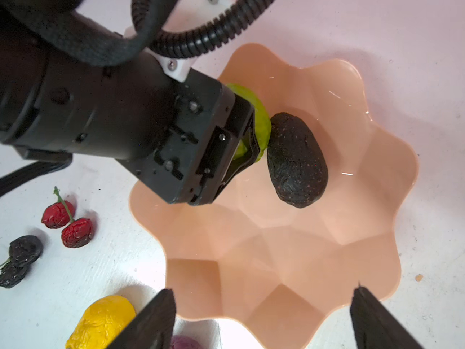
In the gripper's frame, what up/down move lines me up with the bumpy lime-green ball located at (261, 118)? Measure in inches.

up: 1 inch

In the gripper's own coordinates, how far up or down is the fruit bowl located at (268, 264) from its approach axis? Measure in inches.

down: 4 inches

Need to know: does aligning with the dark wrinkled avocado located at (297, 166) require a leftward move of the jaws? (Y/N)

N

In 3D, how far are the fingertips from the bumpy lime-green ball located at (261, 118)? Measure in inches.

6 inches

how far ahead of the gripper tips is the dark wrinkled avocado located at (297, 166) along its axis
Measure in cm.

13 centimeters

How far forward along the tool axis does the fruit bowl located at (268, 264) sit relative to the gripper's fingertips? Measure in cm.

12 centimeters

